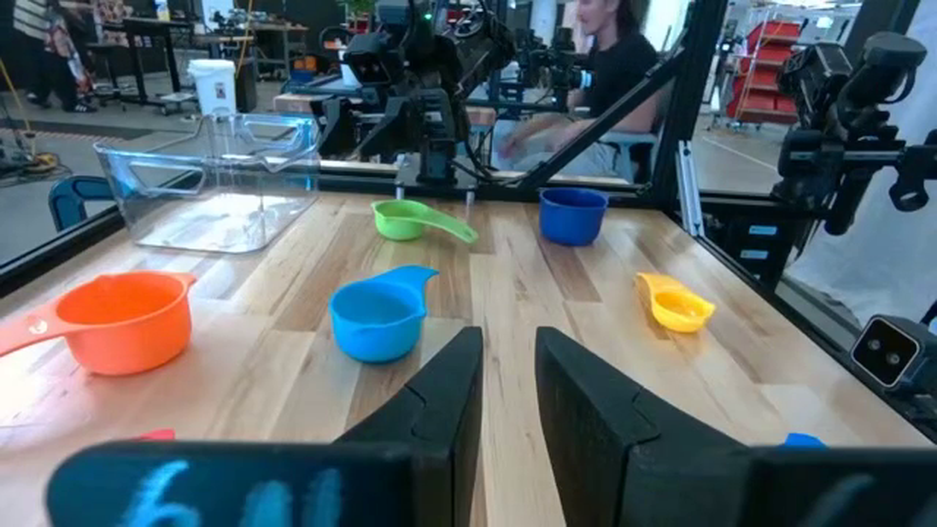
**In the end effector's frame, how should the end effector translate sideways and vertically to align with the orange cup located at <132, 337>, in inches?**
left 9.5 in, then down 3.9 in

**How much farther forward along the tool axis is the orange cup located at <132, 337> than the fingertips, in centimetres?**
18.6 cm

